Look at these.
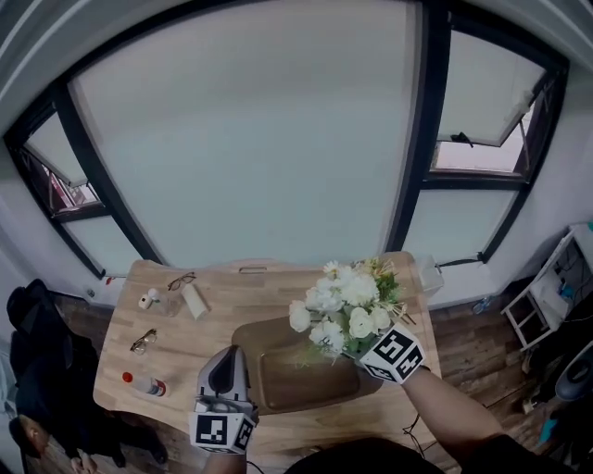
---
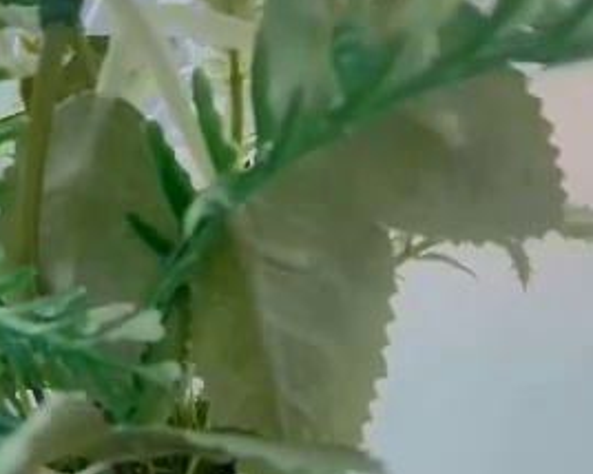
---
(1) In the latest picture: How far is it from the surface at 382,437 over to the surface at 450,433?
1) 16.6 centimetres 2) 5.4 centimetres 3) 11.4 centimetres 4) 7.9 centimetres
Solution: 1
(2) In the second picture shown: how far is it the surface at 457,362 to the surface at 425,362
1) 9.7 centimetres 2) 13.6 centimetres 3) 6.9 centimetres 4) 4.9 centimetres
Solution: 3
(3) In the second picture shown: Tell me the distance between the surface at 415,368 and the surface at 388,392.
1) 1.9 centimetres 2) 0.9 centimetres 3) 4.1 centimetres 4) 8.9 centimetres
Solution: 4
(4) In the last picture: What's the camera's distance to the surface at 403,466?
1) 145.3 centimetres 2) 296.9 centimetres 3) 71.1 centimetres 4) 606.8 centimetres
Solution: 3
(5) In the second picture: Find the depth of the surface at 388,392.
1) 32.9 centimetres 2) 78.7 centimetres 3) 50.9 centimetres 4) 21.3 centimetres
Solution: 2
